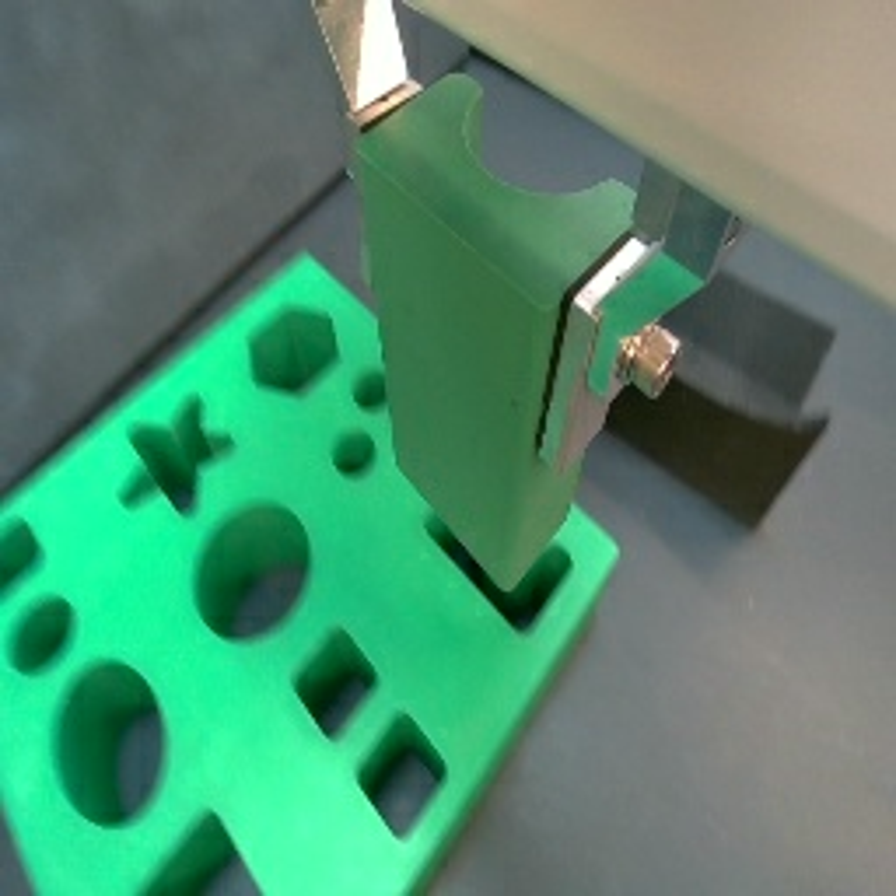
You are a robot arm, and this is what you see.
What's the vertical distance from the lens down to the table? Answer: 27.2cm
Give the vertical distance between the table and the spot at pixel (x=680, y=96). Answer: 23.7cm
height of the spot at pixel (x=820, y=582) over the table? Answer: 0.0cm
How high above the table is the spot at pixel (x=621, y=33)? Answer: 24.0cm
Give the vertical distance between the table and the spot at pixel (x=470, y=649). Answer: 4.9cm
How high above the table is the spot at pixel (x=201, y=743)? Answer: 4.8cm
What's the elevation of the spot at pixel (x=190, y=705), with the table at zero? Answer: 4.8cm
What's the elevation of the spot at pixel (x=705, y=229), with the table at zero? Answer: 21.2cm
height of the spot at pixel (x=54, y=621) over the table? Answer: 3.4cm
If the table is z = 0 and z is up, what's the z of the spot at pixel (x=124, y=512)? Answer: 4.7cm
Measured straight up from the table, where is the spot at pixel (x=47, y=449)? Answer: 0.0cm
